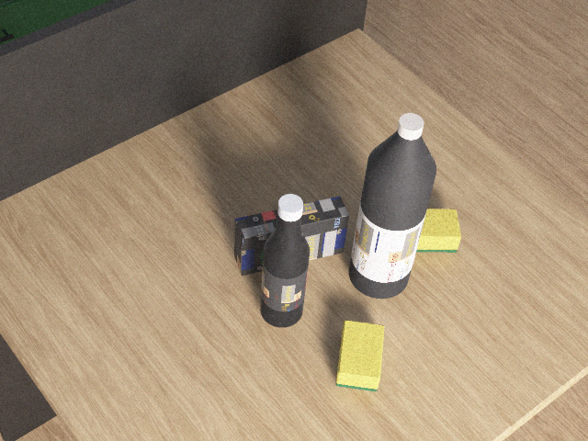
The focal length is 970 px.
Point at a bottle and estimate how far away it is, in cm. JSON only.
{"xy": [392, 210], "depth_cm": 122.7}
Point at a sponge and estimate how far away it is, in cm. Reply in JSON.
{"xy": [360, 356], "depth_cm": 127.6}
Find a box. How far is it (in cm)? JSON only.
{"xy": [315, 226], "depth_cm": 135.2}
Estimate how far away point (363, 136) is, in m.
1.58
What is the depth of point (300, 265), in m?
1.23
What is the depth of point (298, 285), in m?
1.27
